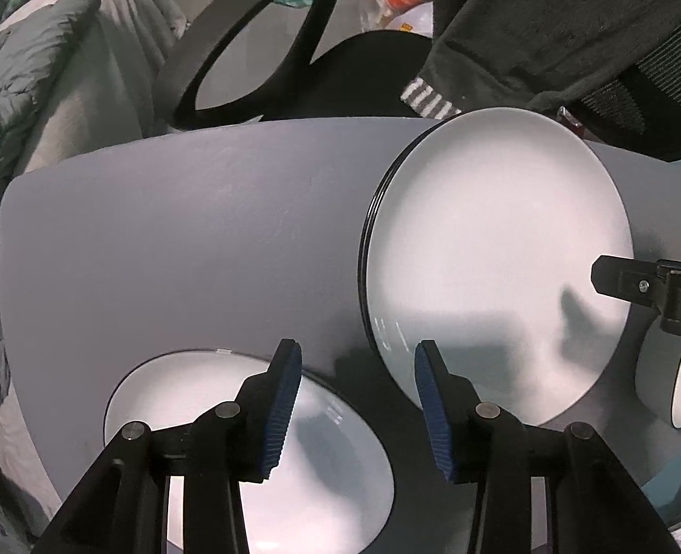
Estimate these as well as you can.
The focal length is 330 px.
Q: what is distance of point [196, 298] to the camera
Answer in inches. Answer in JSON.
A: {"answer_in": 6.7}
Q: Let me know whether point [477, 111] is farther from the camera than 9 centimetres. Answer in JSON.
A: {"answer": true}
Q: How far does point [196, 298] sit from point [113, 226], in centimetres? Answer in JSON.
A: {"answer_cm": 7.3}
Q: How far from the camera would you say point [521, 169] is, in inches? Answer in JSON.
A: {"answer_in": 6.1}
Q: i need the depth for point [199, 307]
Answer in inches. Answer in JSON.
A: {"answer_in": 6.8}
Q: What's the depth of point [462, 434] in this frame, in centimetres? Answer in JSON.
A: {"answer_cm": 7.4}
